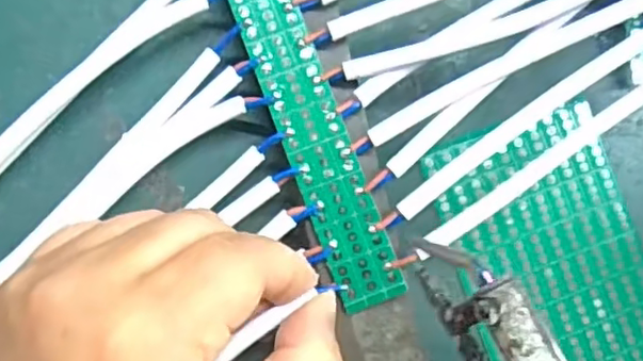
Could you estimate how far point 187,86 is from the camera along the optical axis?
21.9 cm

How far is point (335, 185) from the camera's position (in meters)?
0.215

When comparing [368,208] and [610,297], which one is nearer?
[368,208]

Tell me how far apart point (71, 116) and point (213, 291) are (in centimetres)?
9.6

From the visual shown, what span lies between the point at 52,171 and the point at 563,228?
0.589ft

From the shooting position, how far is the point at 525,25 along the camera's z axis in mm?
219

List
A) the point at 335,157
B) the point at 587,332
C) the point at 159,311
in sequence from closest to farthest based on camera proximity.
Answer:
1. the point at 159,311
2. the point at 335,157
3. the point at 587,332

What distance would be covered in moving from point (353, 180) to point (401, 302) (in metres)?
0.043

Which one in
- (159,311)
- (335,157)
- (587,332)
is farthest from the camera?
(587,332)

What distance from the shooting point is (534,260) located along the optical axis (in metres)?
0.243

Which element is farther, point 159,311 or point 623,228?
point 623,228

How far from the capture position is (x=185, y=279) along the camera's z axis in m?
0.158

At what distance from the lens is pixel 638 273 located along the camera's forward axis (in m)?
0.253

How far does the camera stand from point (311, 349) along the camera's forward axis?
0.187 metres

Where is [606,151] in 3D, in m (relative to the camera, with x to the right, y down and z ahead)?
(0.106, -0.011, 0.254)

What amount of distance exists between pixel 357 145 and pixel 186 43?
0.071m

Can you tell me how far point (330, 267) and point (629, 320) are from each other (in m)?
0.116

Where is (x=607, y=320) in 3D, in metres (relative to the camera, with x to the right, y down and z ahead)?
(0.102, 0.050, 0.246)

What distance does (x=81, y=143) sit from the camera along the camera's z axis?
22.2 centimetres

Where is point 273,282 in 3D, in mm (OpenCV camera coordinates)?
(-13, 28, 183)

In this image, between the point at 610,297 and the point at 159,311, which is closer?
the point at 159,311

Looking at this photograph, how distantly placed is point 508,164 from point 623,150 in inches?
2.59

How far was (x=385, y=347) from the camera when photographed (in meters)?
0.219
